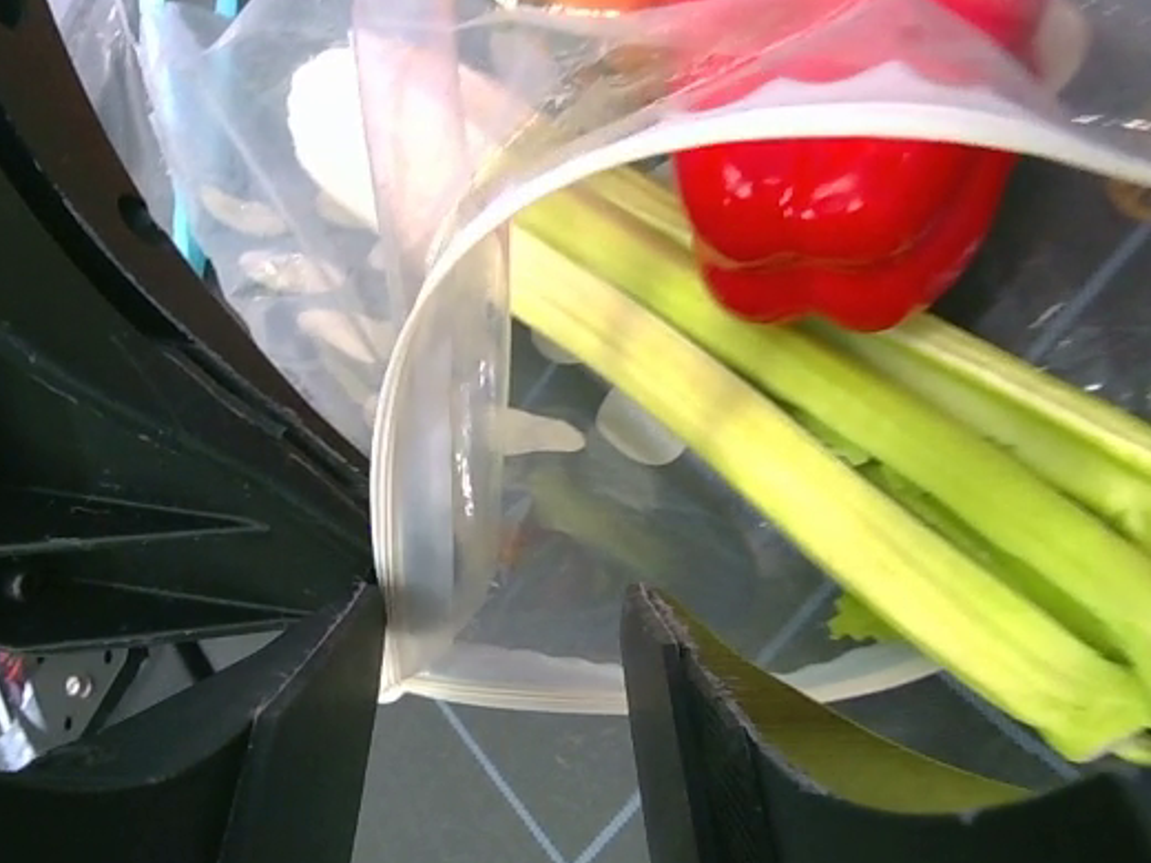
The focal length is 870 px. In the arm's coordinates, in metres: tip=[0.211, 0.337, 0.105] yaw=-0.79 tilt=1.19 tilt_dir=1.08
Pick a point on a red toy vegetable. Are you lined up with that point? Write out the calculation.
Red toy vegetable: at (855, 231)
Where the gripper would land if it went straight down: (500, 610)
Gap right in the image ≈ 0.058 m
Gap up in the image ≈ 0.063 m
Image right, in the arm's axes = (cos(yaw), sin(yaw)) = (cos(-0.79), sin(-0.79)) = (0.704, -0.710)
Image up, in the arm's axes = (-sin(yaw), cos(yaw)) = (0.710, 0.704)
Move = gap right × image right + gap up × image up = 0.058 × (0.704, -0.710) + 0.063 × (0.710, 0.704) = (0.086, 0.003) m
New position = tip + move = (0.211, 0.337) + (0.086, 0.003) = (0.297, 0.340) m
Length of the move = √(0.086² + 0.003²) = 0.086 m
Lined up (within 0.02 m)? 0.086 ≥ 0.02, so no
